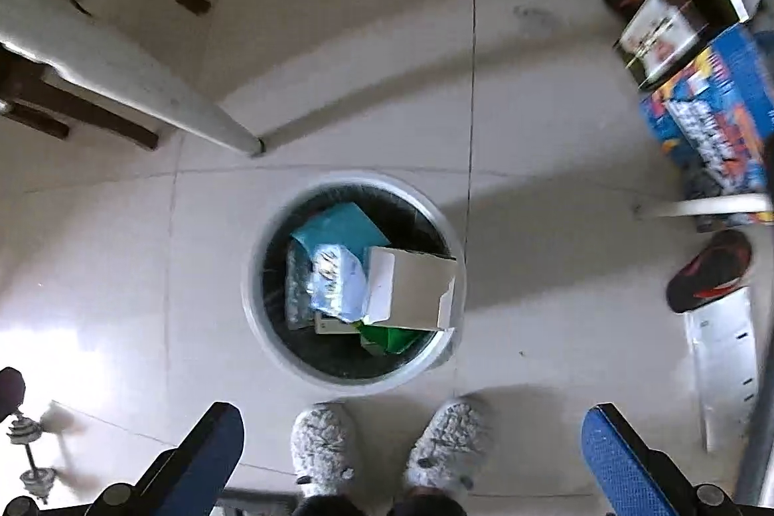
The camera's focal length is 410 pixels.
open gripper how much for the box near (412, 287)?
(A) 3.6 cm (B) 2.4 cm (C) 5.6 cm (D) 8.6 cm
D
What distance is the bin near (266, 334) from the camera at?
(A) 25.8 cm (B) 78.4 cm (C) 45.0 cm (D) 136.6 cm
C
